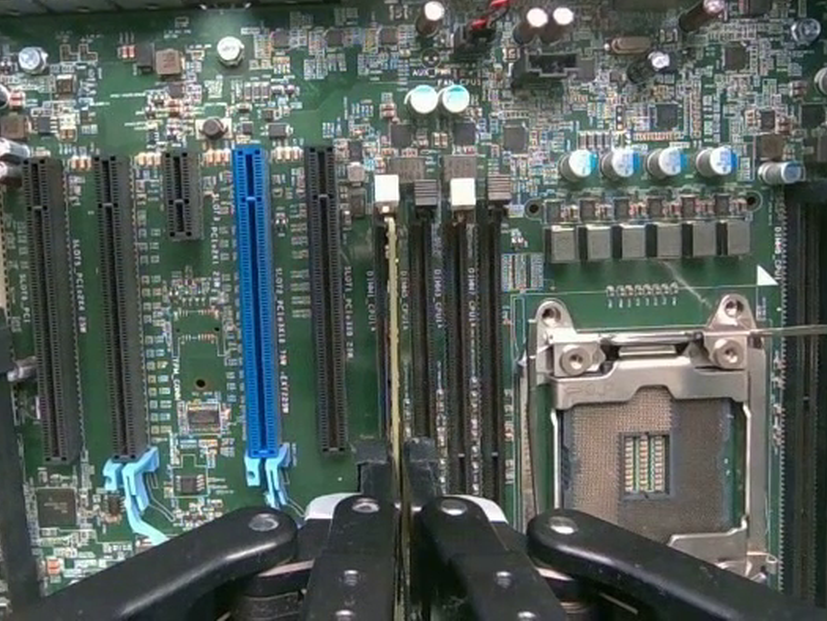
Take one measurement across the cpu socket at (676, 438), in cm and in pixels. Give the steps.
Real size ≈ 7.4 cm
Opposite edges: (530, 442), (768, 436)
Apparent size = √((768 − 530)² + (442 − 436)²) = 238 px
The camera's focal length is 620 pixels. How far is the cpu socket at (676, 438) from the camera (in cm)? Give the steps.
Depth = focal length × real size / apparent size = 620 × 7.4 / 238 = 19.3 cm
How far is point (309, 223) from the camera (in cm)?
18.1
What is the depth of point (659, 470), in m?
0.189
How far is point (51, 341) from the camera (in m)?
0.182
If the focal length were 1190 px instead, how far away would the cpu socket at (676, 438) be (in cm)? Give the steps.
Depth = focal length × real size / apparent size = 1190 × 7.4 / 238 = 37.0 cm
